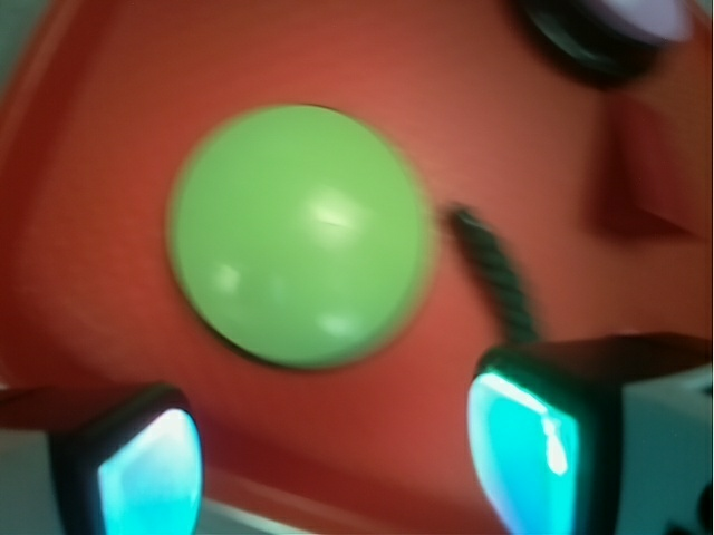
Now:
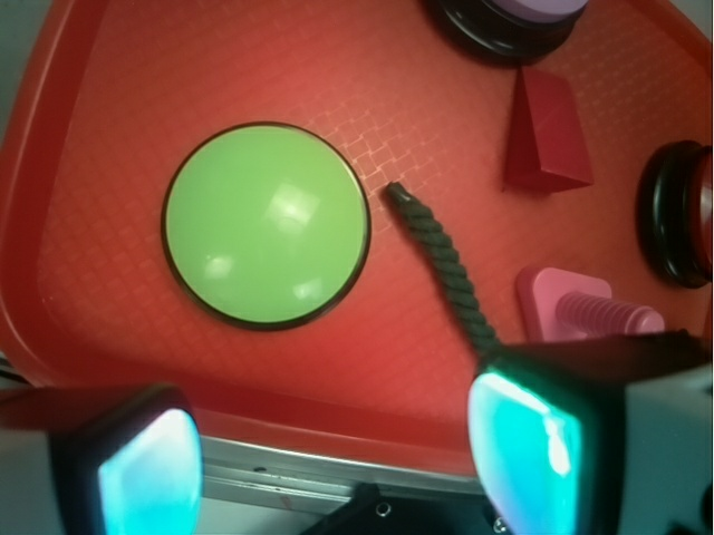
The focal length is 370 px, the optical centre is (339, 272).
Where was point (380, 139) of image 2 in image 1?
[446, 149]
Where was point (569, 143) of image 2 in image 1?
[664, 180]
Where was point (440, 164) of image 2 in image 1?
[510, 187]
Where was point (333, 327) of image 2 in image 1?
[360, 369]
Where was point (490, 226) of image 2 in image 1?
[561, 268]
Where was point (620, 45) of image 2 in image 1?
[708, 83]
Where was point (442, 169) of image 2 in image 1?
[512, 194]
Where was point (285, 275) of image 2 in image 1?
[314, 300]
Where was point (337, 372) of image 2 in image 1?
[359, 426]
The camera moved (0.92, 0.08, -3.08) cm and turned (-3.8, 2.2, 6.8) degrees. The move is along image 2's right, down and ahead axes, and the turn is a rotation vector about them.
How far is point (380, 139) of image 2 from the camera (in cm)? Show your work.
Same point in image 1: (446, 149)
Lens distortion: small
Corrected for the turn = (446, 149) rotated by (3.8, -2.2, -6.8) degrees = (416, 111)
Disparity in x = 416 - 380 = 36 px
Pixels from centre = 416 - 339 = 77 px
Depth = (focal length · move right - pixels from centre · move ahead) / disparity = (370 · 0.92 - 77 · (-3.08)) / 36 = (340.4 - (-237.16)) / 36 = 577.56 / 36 = 16.0 cm
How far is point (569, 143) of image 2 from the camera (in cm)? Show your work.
Same point in image 1: (664, 180)
Lens distortion: too large to triangulate
Estimated depth ≈ 16.4 cm
